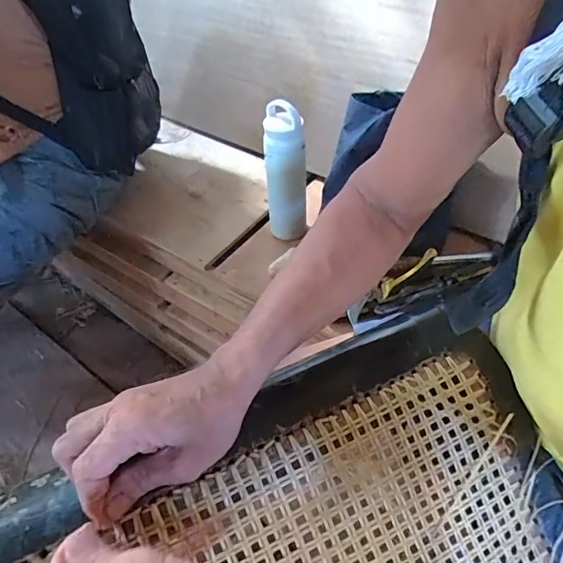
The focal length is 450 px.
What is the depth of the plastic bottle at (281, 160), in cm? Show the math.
Endpoints: (283, 99), (287, 240)
Physical span: about 23.8 cm
Span in pixels = sqrt((287 - 283)^2 + (240 - 99)^2) = 141 px
Distance from the camera = focal length * physical span / span in pixels = 450 * 23.8 / 141 = 76.0 cm
